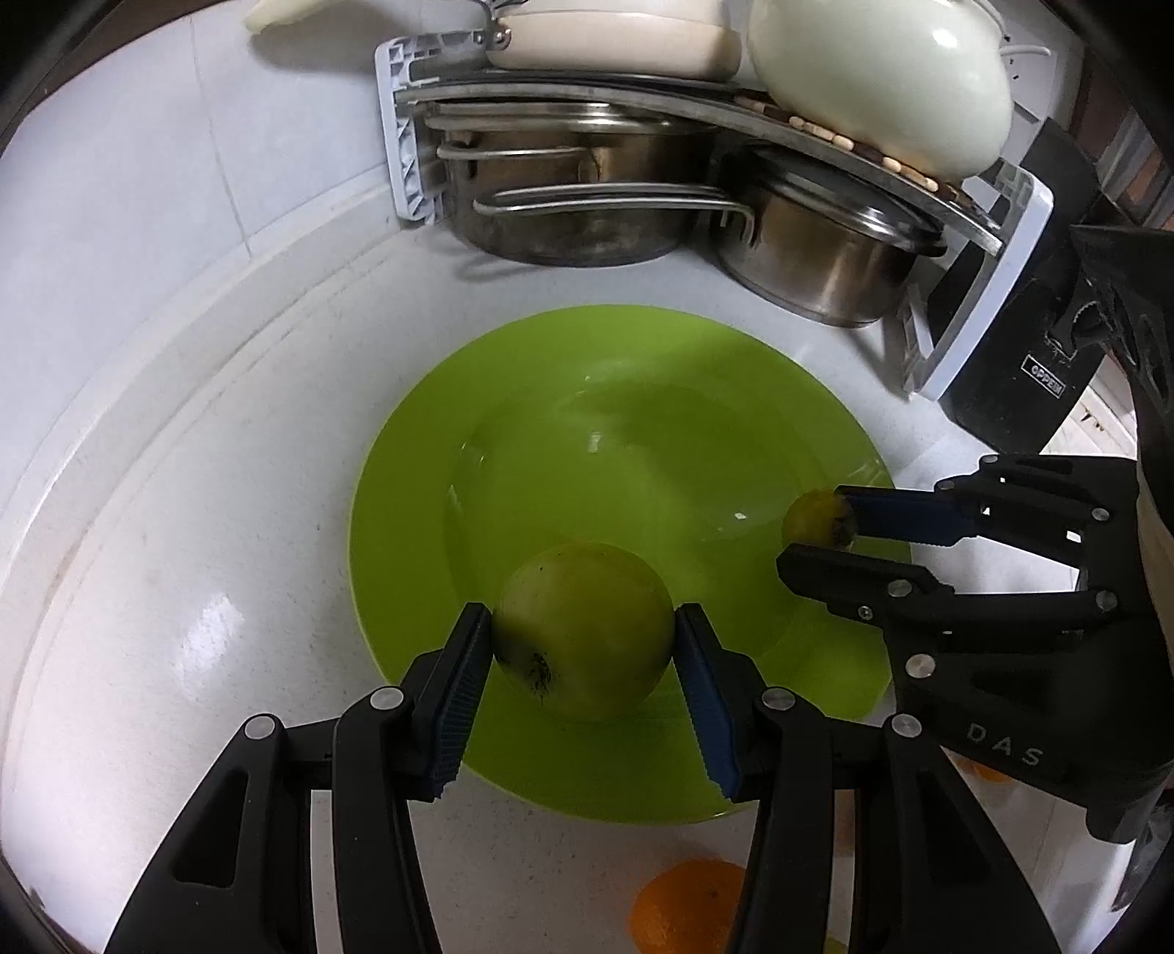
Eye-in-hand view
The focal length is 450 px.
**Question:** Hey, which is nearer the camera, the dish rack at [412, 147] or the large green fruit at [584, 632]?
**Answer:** large green fruit

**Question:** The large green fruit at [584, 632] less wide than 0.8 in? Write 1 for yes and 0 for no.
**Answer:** 0

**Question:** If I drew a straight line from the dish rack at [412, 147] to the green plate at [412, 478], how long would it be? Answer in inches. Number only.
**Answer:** 10.4

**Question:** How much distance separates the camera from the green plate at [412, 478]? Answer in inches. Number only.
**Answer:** 6.4

